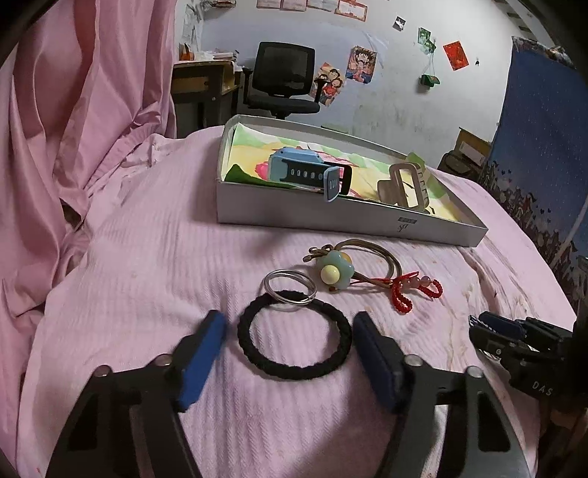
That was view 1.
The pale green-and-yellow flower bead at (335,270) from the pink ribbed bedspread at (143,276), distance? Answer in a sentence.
As the crow flies, the pale green-and-yellow flower bead at (335,270) to the pink ribbed bedspread at (143,276) is 115 mm.
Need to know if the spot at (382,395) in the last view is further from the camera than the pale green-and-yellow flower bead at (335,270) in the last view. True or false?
false
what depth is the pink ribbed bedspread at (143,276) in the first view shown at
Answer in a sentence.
The image puts the pink ribbed bedspread at (143,276) in the first view shown at a depth of 113 mm.
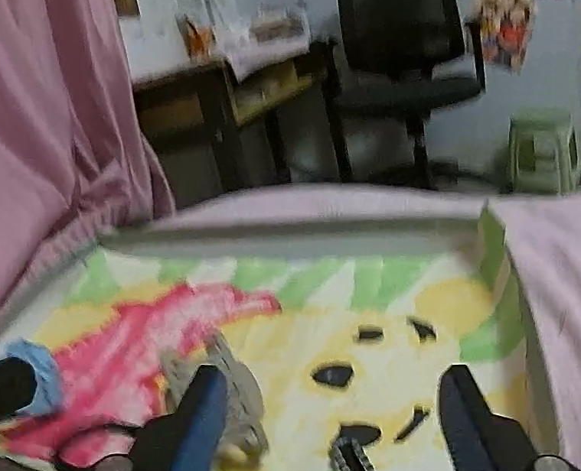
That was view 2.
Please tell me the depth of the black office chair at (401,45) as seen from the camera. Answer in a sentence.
The image puts the black office chair at (401,45) at a depth of 1666 mm.
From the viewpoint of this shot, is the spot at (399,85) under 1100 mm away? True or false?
false
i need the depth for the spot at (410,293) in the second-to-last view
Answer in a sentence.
The distance from the camera to the spot at (410,293) in the second-to-last view is 143 mm.
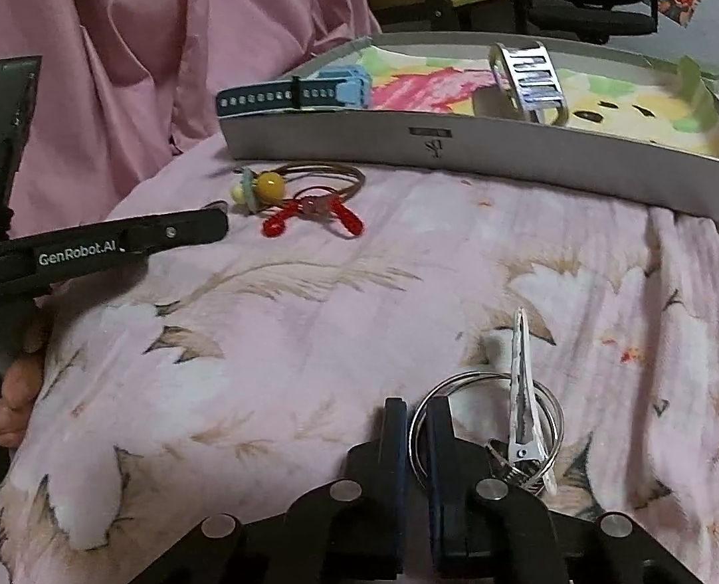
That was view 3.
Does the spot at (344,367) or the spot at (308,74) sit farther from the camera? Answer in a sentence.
Of the two, the spot at (344,367) and the spot at (308,74), the farther is the spot at (308,74).
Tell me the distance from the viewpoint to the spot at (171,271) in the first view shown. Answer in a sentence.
From where the picture was taken, the spot at (171,271) in the first view shown is about 122 mm away.
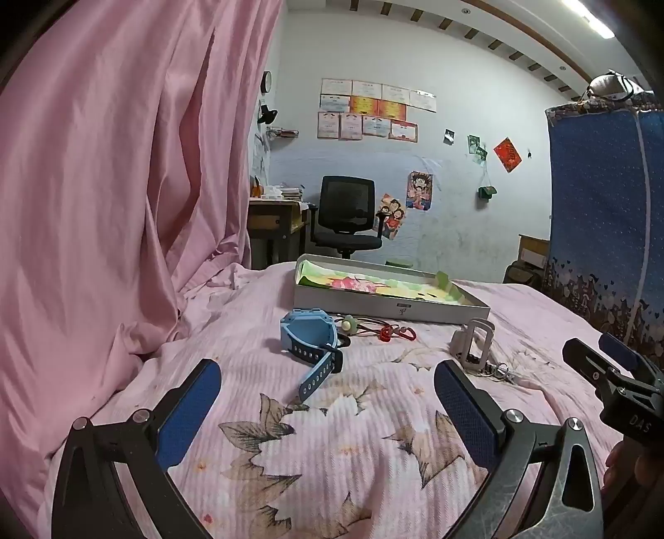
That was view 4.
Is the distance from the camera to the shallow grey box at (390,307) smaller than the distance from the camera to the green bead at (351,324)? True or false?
false
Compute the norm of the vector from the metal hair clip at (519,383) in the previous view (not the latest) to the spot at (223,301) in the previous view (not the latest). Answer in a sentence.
The metal hair clip at (519,383) in the previous view (not the latest) and the spot at (223,301) in the previous view (not the latest) are 102 mm apart.
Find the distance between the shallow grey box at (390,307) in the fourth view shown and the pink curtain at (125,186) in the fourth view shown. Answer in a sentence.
From the shallow grey box at (390,307) in the fourth view shown to the pink curtain at (125,186) in the fourth view shown it is 501 mm.
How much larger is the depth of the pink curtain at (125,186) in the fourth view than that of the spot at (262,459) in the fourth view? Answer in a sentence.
How much farther the pink curtain at (125,186) in the fourth view is than the spot at (262,459) in the fourth view from the camera: 186 mm.
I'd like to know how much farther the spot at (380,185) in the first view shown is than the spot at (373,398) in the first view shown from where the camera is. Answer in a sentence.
The extra depth of the spot at (380,185) in the first view shown over the spot at (373,398) in the first view shown is 172 mm.
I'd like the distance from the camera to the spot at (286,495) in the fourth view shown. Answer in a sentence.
The spot at (286,495) in the fourth view shown lies at roughly 109 mm from the camera.
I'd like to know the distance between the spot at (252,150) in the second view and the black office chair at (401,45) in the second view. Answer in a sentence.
The spot at (252,150) in the second view and the black office chair at (401,45) in the second view are 787 mm apart.
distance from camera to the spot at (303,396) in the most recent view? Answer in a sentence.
By my estimate, the spot at (303,396) in the most recent view is 177 mm from the camera.
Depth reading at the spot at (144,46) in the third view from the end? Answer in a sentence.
By my estimate, the spot at (144,46) in the third view from the end is 1333 mm from the camera.
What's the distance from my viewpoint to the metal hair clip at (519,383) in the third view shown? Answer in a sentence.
Relative to the camera, the metal hair clip at (519,383) in the third view shown sits at a depth of 106 mm.
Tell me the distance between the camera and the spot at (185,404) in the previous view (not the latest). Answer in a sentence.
Along the camera's viewing axis, the spot at (185,404) in the previous view (not the latest) is 111 mm out.
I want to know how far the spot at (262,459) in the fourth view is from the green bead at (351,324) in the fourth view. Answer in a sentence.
A straight line from the spot at (262,459) in the fourth view to the green bead at (351,324) in the fourth view would be 208 mm long.
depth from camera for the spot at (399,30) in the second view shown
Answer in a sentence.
The spot at (399,30) in the second view shown has a depth from the camera of 1647 mm.
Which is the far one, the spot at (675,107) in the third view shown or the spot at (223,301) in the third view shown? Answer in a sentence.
Of the spot at (675,107) in the third view shown and the spot at (223,301) in the third view shown, the camera is farther from the spot at (675,107) in the third view shown.
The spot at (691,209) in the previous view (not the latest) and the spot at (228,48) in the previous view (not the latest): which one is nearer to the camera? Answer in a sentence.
Depth-wise, of the spot at (691,209) in the previous view (not the latest) and the spot at (228,48) in the previous view (not the latest), the nearer is the spot at (691,209) in the previous view (not the latest).
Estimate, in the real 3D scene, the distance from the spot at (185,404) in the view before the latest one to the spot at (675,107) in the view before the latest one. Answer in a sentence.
Taking depth into account, the spot at (185,404) in the view before the latest one and the spot at (675,107) in the view before the latest one are 388 mm apart.
